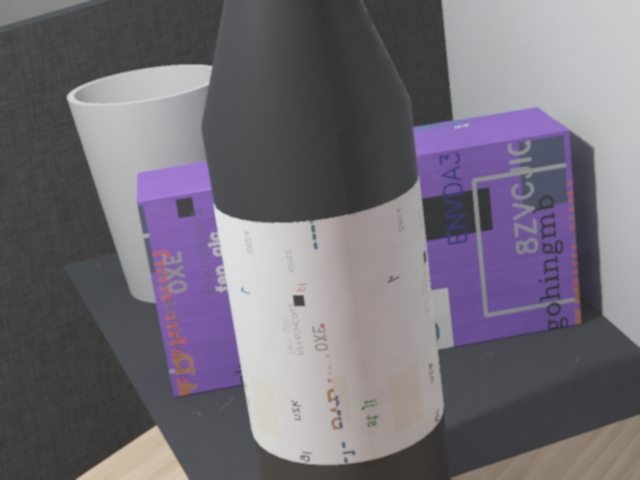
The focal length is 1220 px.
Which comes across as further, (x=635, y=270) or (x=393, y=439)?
(x=635, y=270)

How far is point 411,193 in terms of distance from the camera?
342 mm

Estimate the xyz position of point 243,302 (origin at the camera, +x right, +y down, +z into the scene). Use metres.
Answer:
(-0.022, 0.018, 0.348)

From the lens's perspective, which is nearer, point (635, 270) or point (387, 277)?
point (387, 277)

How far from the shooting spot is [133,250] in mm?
584

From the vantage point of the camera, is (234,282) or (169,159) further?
(169,159)

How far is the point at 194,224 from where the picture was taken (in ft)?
1.547

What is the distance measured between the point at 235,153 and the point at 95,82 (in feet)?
0.958

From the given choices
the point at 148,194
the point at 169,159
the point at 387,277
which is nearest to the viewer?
the point at 387,277

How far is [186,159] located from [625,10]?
218 mm

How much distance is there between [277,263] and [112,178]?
0.252 meters

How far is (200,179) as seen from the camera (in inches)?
18.90

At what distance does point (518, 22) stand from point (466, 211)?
0.111 meters

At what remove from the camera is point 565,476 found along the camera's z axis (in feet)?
1.327

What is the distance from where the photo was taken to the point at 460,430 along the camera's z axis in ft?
1.447

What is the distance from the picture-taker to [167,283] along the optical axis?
47.8 centimetres

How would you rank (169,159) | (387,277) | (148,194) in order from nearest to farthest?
(387,277), (148,194), (169,159)

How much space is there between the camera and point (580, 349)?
0.489 metres

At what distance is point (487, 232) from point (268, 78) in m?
0.192

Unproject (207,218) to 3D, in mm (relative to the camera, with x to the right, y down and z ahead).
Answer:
(-44, -8, 471)

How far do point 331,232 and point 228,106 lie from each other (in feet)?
0.144

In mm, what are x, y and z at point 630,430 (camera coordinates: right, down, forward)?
(109, 67, 426)

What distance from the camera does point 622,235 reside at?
0.479m
